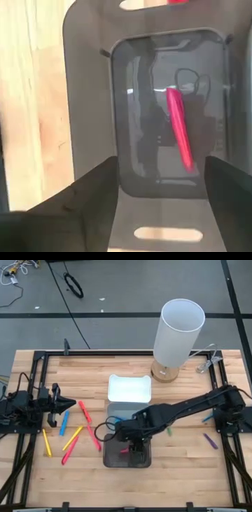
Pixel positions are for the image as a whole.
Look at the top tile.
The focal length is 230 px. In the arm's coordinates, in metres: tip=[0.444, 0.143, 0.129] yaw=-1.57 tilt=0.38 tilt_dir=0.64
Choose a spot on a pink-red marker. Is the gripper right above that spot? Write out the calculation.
Pink-red marker: pixel (178, 129)
Where the gripper would land: (181, 138)
Gap right in the image ≈ -0.003 m
Gap up in the image ≈ 0.010 m
Image right, in the arm's axes = (cos(yaw), sin(yaw)) = (cos(-1.57), sin(-1.57)) = (0.001, -1.000)
Image up, in the arm's axes = (-sin(yaw), cos(yaw)) = (1.000, 0.001)
Move = gap right × image right + gap up × image up = -0.003 × (0.001, -1.000) + 0.010 × (1.000, 0.001) = (0.010, 0.003) m
New position = tip + move = (0.444, 0.143) + (0.010, 0.003) = (0.454, 0.146) m
Length of the move = √(0.010² + 0.003²) = 0.010 m
Lined up (within 0.02 m)? 0.010 < 0.02, so yes
